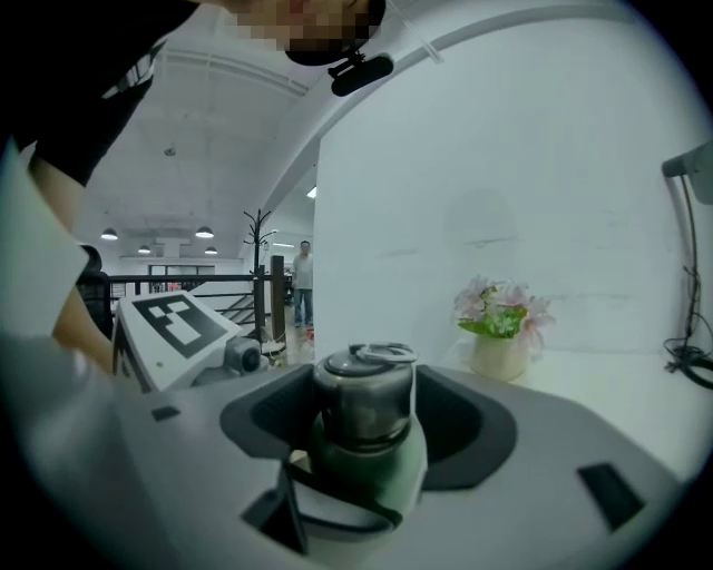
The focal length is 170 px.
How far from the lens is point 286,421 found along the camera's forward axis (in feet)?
0.230

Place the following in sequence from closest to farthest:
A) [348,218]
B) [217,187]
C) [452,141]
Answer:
[452,141]
[348,218]
[217,187]

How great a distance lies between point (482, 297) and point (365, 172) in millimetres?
804

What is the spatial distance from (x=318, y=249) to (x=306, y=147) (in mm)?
1093

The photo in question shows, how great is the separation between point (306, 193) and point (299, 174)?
2439 millimetres

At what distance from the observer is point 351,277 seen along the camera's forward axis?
2.731ft

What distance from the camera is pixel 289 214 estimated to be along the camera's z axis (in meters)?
4.526

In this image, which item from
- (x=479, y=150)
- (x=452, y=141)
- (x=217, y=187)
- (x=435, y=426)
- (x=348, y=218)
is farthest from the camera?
(x=217, y=187)

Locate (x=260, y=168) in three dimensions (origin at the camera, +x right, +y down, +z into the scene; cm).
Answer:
(-230.9, -261.9, 304.1)

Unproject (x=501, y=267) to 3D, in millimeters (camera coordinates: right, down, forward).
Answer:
(380, -42, 376)

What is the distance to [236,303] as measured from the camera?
2.056m

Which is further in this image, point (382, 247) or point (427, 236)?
point (382, 247)

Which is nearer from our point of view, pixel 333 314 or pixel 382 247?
pixel 382 247

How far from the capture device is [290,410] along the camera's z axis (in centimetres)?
7.4

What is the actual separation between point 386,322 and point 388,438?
59.3 centimetres

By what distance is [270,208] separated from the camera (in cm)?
257.5

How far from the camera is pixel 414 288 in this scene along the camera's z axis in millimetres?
576

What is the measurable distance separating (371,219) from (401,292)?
14.16 inches

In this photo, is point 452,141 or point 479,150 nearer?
point 479,150

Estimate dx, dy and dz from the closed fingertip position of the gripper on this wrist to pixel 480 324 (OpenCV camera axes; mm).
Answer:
(209, 17, 140)

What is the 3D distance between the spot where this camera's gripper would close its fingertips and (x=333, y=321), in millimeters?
863

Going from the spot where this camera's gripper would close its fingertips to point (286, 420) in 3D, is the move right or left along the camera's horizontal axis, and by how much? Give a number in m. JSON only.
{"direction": "left", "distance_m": 0.033}

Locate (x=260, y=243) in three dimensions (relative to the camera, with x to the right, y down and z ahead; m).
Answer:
(-1.101, -0.437, 1.637)

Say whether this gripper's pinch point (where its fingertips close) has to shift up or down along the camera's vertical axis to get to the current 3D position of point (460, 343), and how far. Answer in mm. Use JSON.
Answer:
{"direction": "down", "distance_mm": 117}

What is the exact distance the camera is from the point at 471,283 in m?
0.283

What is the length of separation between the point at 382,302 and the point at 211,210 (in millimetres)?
5775

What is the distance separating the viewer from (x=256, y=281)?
1.701 metres
